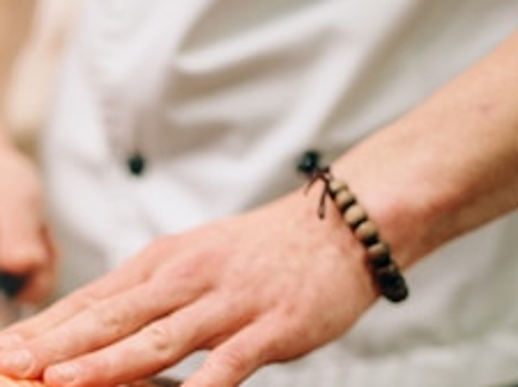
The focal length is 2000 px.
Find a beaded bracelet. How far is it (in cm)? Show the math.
Pixel: (357, 224)
Endpoints: (307, 150), (404, 298)
Apparent size = √((404 − 307)² + (298 − 150)²) = 177 px
Actual size ≈ 7.1 cm
Distance = focal length × actual size ÷ apparent size = 2000 × 7.1 ÷ 177 = 80.2 cm
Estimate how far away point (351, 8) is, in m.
0.875
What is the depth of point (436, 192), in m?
0.796
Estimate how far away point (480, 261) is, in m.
0.924
